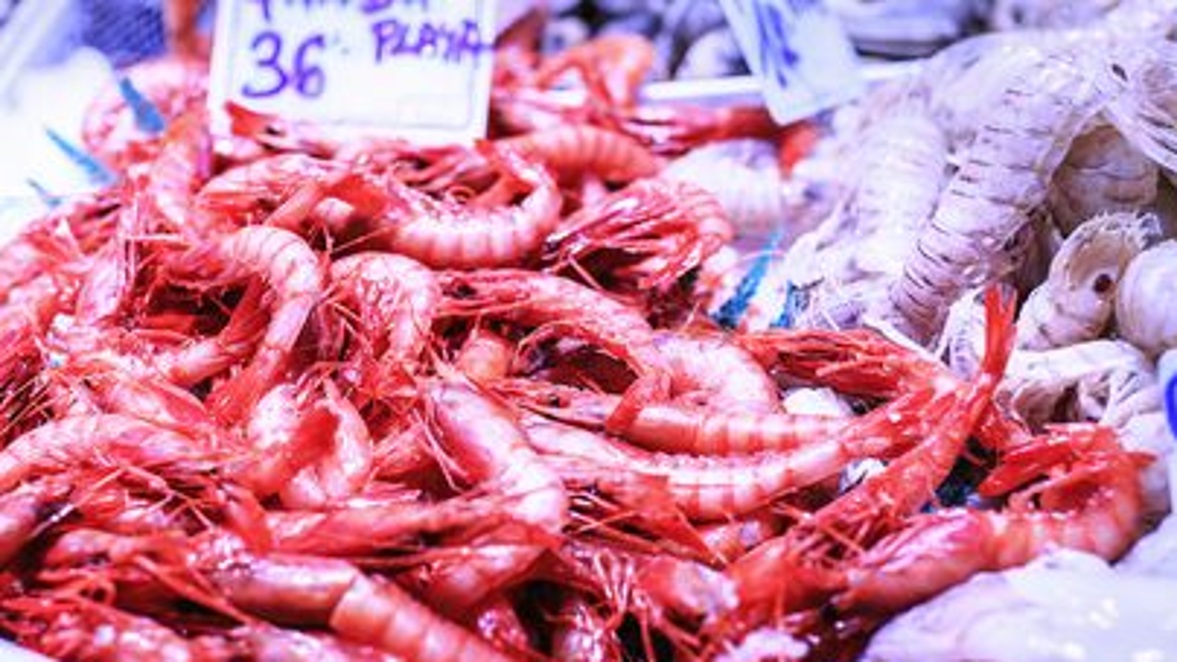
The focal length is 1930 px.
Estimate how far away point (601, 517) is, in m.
0.49
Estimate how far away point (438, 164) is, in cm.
64.9
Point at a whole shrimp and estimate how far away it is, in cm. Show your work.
Location: (718, 473)
Opposite edges: (557, 470), (910, 438)
Apparent size = √((910 − 557)² + (470 − 438)²) = 354 px
Physical size ≈ 9.1 cm
Distance from the camera = focal length × physical size / apparent size = 1930 × 9.1 / 354 = 49.6 cm
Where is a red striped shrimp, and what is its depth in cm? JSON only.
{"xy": [406, 634], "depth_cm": 45.8}
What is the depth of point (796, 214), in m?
0.70
